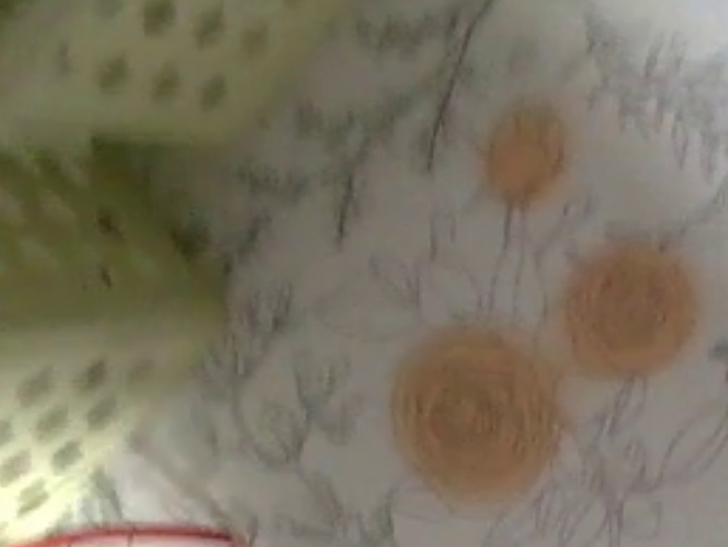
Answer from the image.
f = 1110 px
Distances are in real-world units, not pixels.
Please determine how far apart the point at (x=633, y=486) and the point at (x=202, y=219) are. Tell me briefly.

Just about 0.119 m.

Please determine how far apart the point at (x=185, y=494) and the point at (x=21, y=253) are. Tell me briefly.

Just about 0.084 m.

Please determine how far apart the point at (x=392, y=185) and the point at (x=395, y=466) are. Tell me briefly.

Just about 0.062 m.

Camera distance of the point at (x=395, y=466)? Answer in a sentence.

I'd estimate 0.245 m.

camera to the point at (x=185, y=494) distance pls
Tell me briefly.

Maybe 0.273 m.

